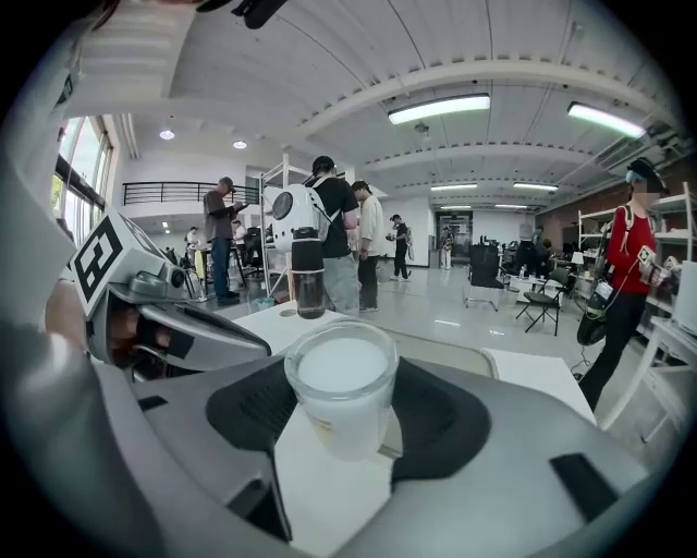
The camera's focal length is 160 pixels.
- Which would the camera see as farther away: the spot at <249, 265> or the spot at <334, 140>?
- The spot at <249, 265>
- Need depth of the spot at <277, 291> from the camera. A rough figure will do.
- About 2.2 m
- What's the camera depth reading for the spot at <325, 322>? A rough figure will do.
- About 0.4 m
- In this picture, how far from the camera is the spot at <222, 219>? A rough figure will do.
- About 1.8 m
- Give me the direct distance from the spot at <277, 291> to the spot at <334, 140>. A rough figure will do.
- About 2.9 m
